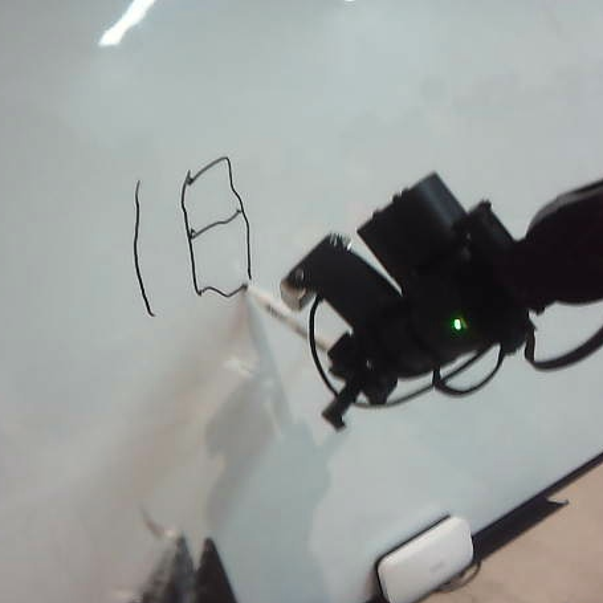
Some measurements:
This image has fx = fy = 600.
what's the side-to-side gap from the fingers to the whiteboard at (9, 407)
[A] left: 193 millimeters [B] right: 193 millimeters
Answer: A
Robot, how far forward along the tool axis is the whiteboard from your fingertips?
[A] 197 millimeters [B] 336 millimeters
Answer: B
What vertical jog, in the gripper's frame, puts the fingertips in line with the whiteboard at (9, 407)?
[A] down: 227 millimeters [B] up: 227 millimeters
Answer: A
